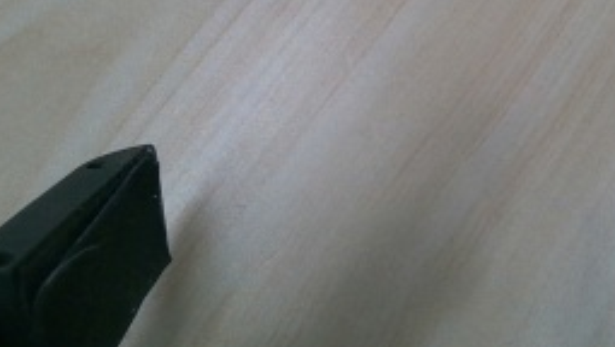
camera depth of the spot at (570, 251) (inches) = 5.0
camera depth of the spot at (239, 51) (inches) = 5.2
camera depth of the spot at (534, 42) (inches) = 5.4
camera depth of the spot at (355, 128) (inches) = 5.1
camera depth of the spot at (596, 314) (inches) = 4.8
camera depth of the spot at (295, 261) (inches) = 4.8
